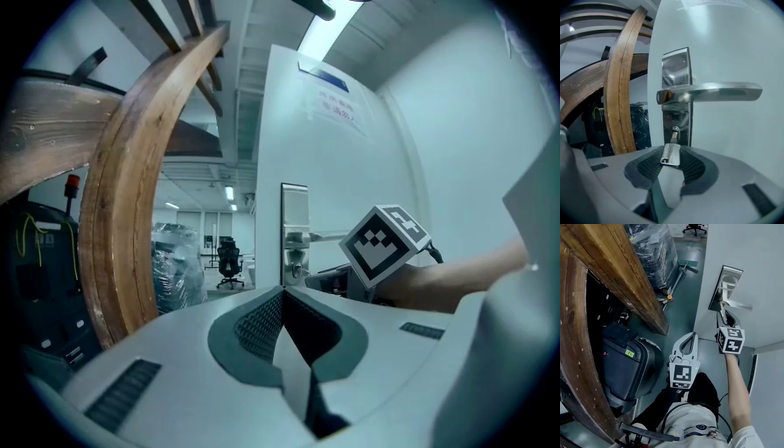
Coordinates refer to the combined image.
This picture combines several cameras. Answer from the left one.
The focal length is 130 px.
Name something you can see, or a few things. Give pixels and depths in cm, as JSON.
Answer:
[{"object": "lock plate", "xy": [295, 230], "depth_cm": 30.0}]

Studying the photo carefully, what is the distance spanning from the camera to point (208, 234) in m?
3.341

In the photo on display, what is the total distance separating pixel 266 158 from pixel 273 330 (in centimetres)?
31.9

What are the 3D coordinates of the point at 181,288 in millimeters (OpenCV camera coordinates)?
(-578, 376, 609)

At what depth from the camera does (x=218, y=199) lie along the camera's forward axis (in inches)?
122.33

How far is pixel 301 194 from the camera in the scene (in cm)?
31.4

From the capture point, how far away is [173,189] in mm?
2787

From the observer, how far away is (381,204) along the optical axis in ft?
1.375

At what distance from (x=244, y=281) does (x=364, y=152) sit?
3261 mm

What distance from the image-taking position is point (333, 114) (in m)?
0.383

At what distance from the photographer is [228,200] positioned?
320.1 cm

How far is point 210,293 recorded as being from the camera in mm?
2181

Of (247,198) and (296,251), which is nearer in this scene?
(296,251)

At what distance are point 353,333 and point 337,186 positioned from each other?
369 mm

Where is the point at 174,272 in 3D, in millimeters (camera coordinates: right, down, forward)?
(-587, 270, 581)

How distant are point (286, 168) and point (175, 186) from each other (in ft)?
12.085

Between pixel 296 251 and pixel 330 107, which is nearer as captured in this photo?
pixel 296 251
